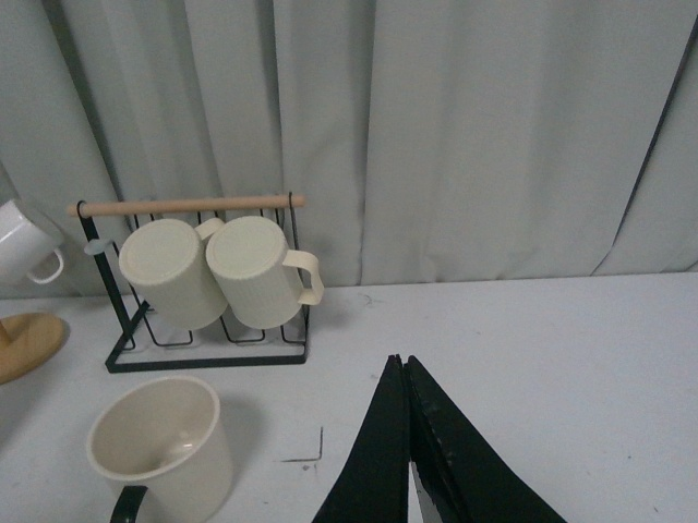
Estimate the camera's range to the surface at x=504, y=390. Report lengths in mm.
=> The camera is 459 millimeters from the surface at x=504, y=390.
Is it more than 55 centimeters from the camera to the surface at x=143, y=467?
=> No.
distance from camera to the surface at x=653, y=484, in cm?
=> That's 36.6 centimeters.
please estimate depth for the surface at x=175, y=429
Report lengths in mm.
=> Looks like 388 millimeters.
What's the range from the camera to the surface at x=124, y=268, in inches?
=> Close to 15.5 inches.
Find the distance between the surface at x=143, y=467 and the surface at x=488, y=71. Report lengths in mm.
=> approx 499 millimeters
